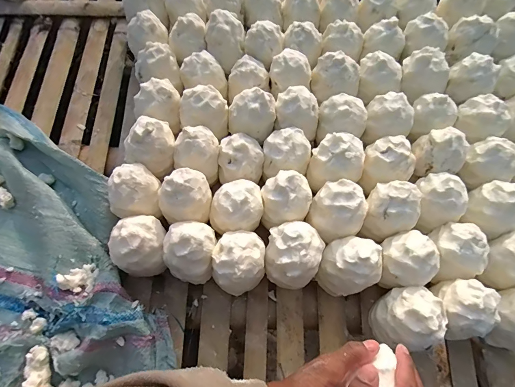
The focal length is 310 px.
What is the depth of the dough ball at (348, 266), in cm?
48.8
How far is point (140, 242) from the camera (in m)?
0.433
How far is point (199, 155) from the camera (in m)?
0.486
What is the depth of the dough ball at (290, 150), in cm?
53.1
